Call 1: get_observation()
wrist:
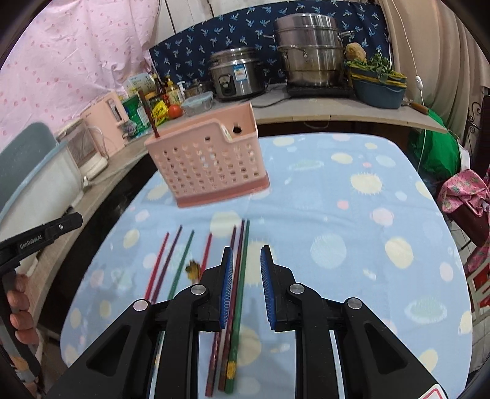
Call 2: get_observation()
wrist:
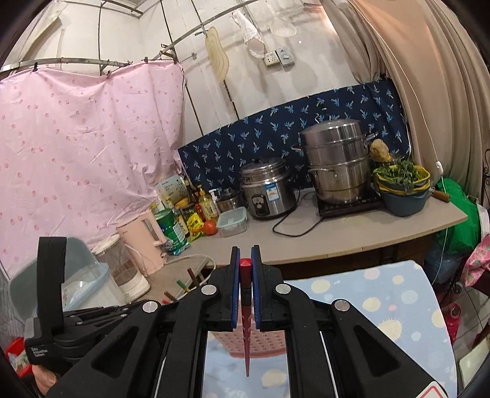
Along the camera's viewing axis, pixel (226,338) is 0.313 meters out.
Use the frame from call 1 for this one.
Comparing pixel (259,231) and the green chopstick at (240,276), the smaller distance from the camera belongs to the green chopstick at (240,276).
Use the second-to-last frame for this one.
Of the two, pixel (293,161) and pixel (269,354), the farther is pixel (293,161).
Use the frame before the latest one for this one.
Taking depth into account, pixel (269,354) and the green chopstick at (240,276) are 0.105 meters apart.
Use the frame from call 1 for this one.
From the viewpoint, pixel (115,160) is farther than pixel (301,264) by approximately 0.330 meters.
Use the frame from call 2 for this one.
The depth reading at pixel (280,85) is 0.987 meters.
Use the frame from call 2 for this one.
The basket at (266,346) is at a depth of 0.309 meters.
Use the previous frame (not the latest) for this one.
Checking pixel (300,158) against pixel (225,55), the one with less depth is pixel (300,158).
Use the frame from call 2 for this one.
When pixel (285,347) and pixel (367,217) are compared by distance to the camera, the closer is pixel (285,347).
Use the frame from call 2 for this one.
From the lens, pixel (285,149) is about 1.037 meters away.
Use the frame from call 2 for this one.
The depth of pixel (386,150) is 0.659 meters.
